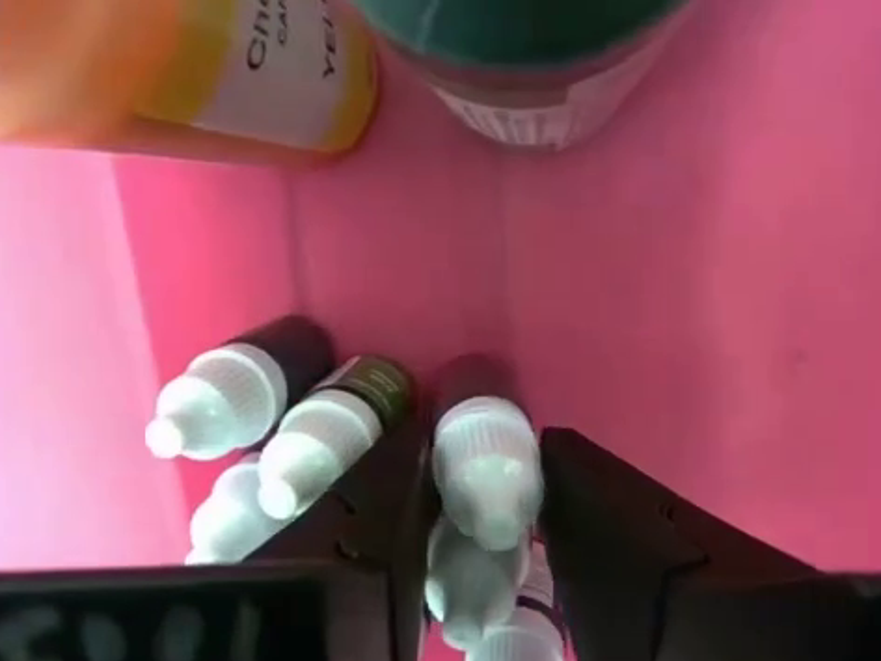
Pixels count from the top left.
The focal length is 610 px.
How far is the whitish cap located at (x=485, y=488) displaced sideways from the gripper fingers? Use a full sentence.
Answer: Seen from the wrist camera, the whitish cap located at (x=485, y=488) is offset from the fingertips by 0.003 meters to the left.
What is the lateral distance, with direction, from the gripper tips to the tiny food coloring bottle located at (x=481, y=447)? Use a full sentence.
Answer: Centering the tool tip on the tiny food coloring bottle located at (x=481, y=447) calls for a sideways translation of 0.003 meters to the left.
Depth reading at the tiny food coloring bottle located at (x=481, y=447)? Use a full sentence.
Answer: The tiny food coloring bottle located at (x=481, y=447) lies at roughly 0.087 meters from the camera.
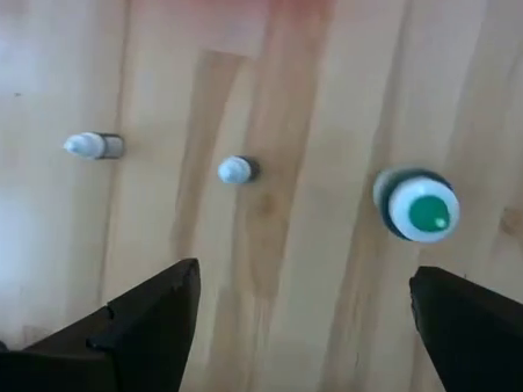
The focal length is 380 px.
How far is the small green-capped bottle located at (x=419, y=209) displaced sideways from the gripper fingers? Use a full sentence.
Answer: Seen from the wrist camera, the small green-capped bottle located at (x=419, y=209) is offset from the fingertips by 0.043 meters to the right.
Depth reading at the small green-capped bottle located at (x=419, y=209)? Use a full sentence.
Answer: The small green-capped bottle located at (x=419, y=209) lies at roughly 0.138 meters from the camera.
